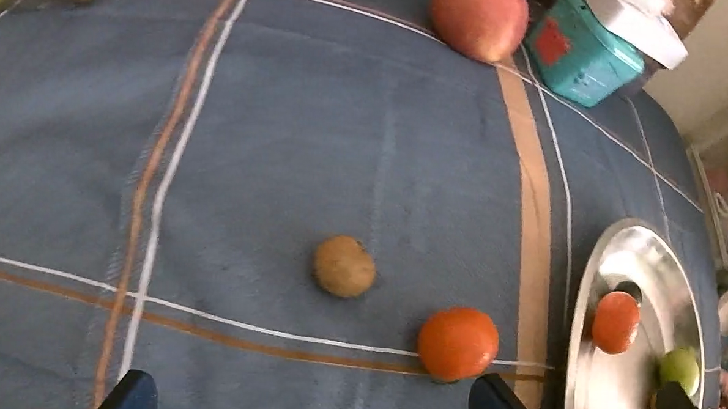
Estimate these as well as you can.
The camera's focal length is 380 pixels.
[request] Hey, how wide's the brown fruit located at (342, 264)? (in meters)
[reply] 0.025
[request] Taking depth into account, what's the distance between the brown fruit located at (342, 264) and the orange fruit located at (457, 341)? (in meters)
[reply] 0.059
[request] Who is nearer to the camera, the brown fruit located at (342, 264) or the teal box?
[reply] brown fruit
[request] I'd like the distance from the camera to the orange fruit located at (457, 341). (in meters)
[reply] 0.147
